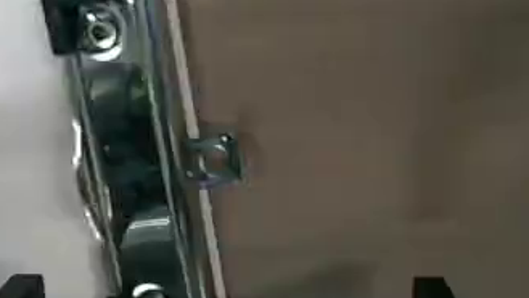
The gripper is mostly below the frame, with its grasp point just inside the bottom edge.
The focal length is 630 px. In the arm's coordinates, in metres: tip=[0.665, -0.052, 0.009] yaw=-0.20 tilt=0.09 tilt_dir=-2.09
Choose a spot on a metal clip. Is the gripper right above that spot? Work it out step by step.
Metal clip: pixel (143, 174)
Going straight down, the gripper lands at: (236, 268)
Offset right in the picture ≈ -0.020 m
Offset up in the picture ≈ 0.031 m
Picture right, in the arm's axes = (cos(yaw), sin(yaw)) = (cos(-0.20), sin(-0.20)) = (0.980, -0.199)
Picture up, in the arm's axes = (-sin(yaw), cos(yaw)) = (0.199, 0.980)
Move = offset right × picture right + offset up × picture up = -0.020 × (0.980, -0.199) + 0.031 × (0.199, 0.980) = (-0.013, 0.034) m
Target = tip + move = (0.665, -0.052) + (-0.013, 0.034) = (0.652, -0.018) m
Distance to move = √((-0.013)² + 0.034²) = 0.036 m
Lined up (within 0.02 m)? 0.036 ≥ 0.02, so no
